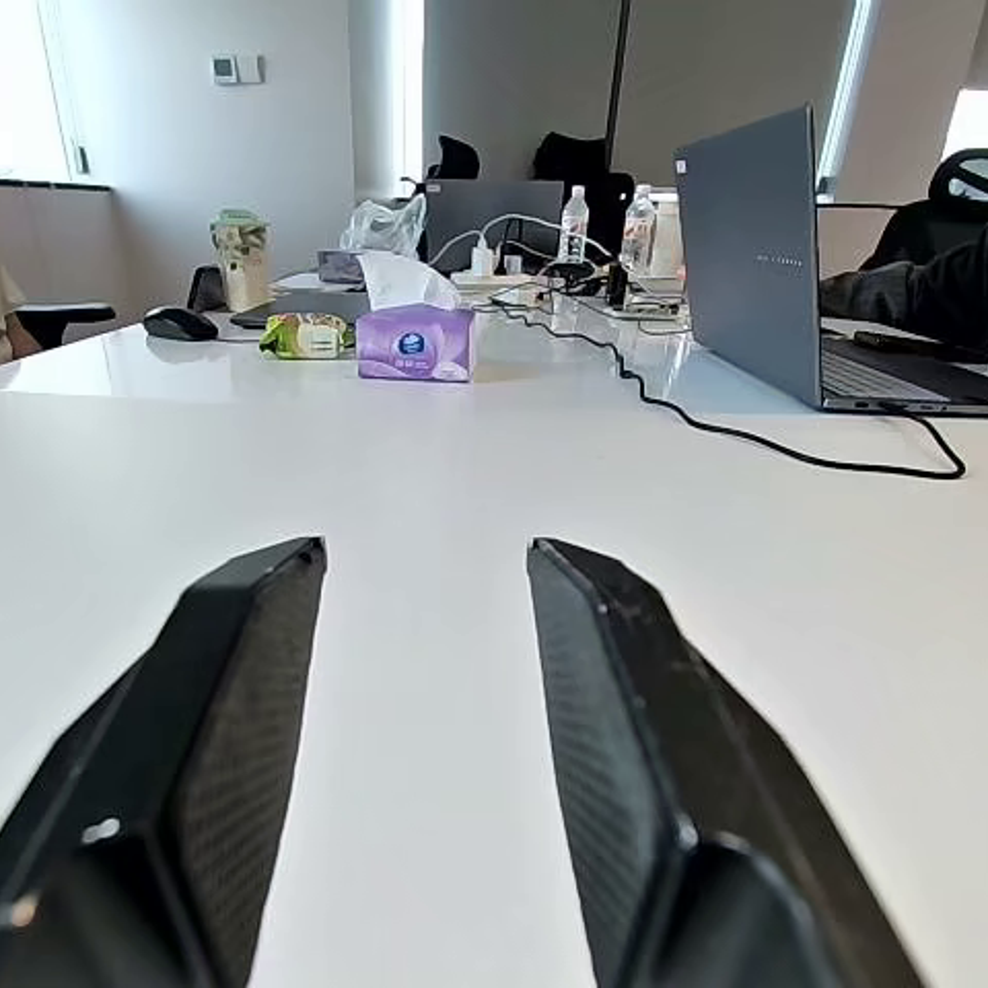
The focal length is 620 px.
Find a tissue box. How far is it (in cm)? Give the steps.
Pixel: (410, 340)
Edges: (357, 343), (470, 343)
Span in the image = 470 - 357 = 113 px
Physical span ~ 12.4 cm
Distance = focal length * physical span / span in the image = 620 * 12.4 / 113 = 68.0 cm
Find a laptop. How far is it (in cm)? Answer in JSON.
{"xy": [818, 371], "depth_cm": 58.3}
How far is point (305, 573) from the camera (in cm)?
8.8
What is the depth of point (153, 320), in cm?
87.7
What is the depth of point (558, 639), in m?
0.09
